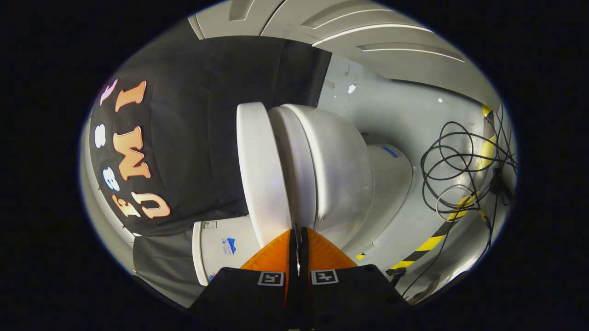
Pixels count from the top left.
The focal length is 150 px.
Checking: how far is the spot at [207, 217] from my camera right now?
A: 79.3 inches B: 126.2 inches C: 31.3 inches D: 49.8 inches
D
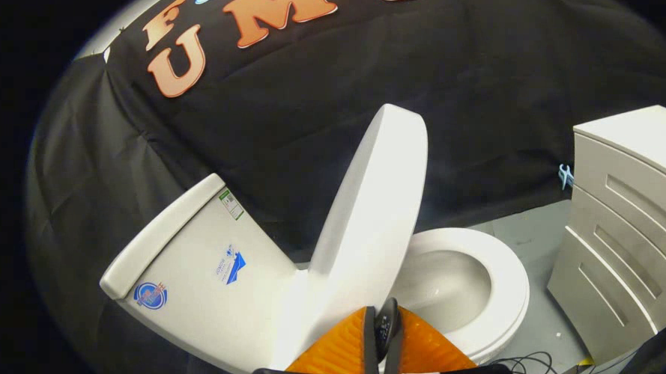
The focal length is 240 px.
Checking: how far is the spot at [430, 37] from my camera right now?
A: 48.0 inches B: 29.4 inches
B
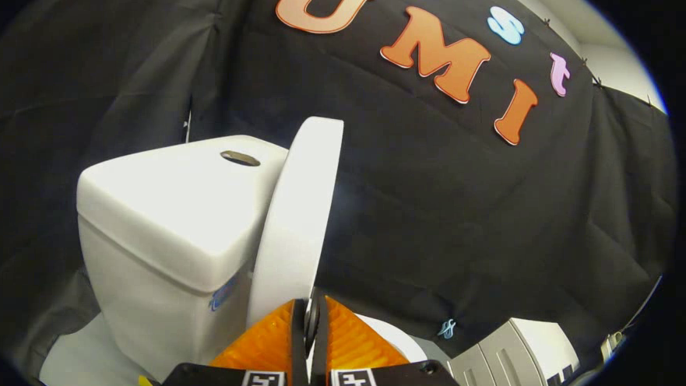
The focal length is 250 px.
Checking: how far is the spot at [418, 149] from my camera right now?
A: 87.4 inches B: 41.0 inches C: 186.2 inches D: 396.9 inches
B
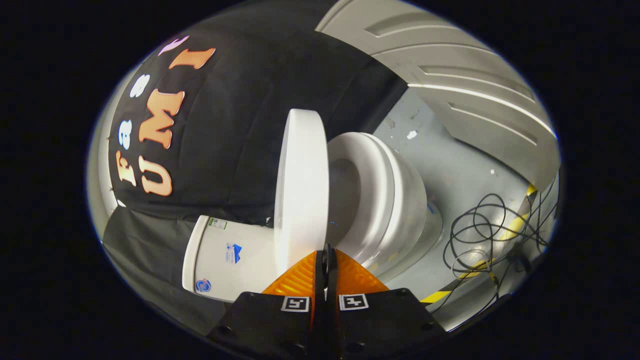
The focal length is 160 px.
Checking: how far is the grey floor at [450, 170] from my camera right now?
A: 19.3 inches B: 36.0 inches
A
